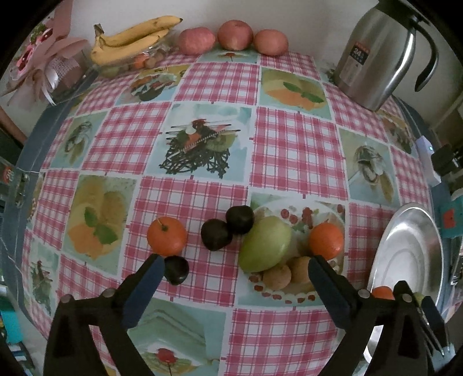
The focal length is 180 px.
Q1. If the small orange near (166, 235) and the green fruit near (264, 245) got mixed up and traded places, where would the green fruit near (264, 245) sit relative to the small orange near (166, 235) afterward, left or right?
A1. left

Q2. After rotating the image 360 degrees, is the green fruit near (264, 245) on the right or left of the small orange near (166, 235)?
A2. right

